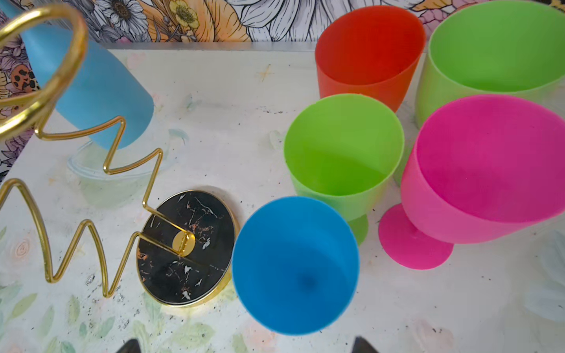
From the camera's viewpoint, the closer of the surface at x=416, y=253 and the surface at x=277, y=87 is the surface at x=416, y=253.
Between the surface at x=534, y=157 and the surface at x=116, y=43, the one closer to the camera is the surface at x=534, y=157.
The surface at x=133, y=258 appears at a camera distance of 37 cm.
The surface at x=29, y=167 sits 50 cm from the camera.
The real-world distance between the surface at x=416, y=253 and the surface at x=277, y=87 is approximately 31 cm.
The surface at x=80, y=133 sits 19 cm from the camera.
